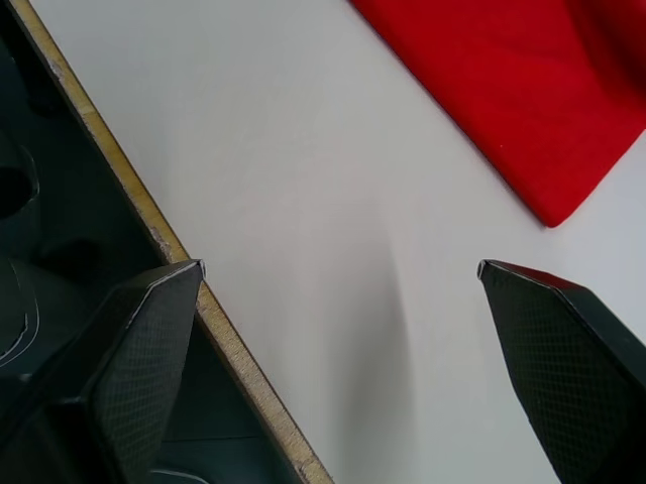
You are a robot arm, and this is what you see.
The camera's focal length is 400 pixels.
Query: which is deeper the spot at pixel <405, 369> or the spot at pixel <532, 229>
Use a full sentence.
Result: Between the spot at pixel <405, 369> and the spot at pixel <532, 229>, the greater distance from the camera belongs to the spot at pixel <532, 229>.
